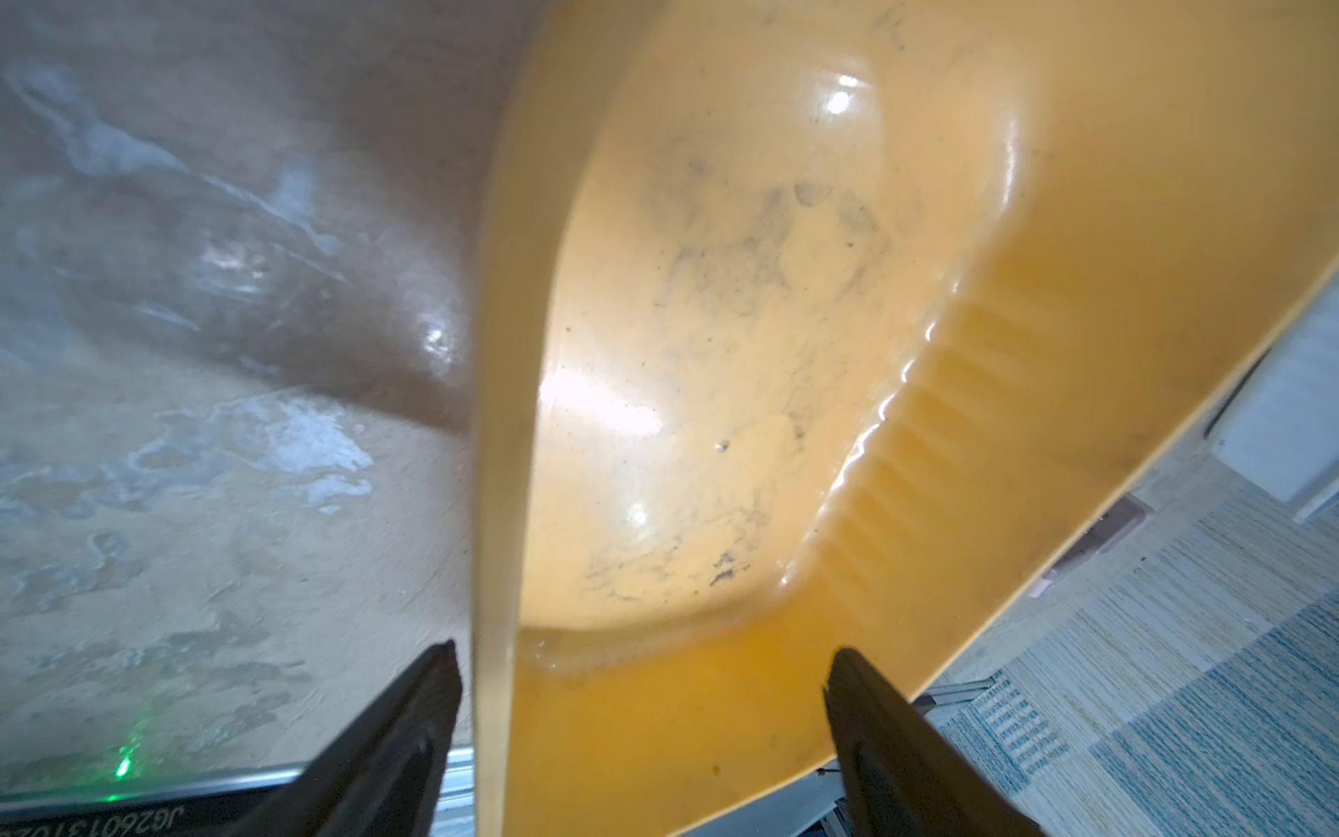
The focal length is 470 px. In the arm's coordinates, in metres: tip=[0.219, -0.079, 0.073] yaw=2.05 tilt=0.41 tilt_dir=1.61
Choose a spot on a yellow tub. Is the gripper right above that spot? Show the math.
Yellow tub: pixel (890, 257)
Spot straight below the gripper: (581, 474)
Offset right in the picture: about 0.093 m
Offset up in the picture: about 0.050 m
Picture right, in the arm's axes = (cos(yaw), sin(yaw)) = (cos(2.05), sin(2.05)) = (-0.461, 0.887)
Picture up, in the arm's axes = (-sin(yaw), cos(yaw)) = (-0.887, -0.461)
Move = offset right * picture right + offset up * picture up = 0.093 * (-0.461, 0.887) + 0.050 * (-0.887, -0.461) = (-0.087, 0.059) m
Target = tip + move = (0.219, -0.079) + (-0.087, 0.059) = (0.132, -0.020) m
Length of the move = sqrt((-0.087)^2 + 0.059^2) = 0.105 m
Lined up (within 0.02 m)? 0.105 >= 0.02, so no
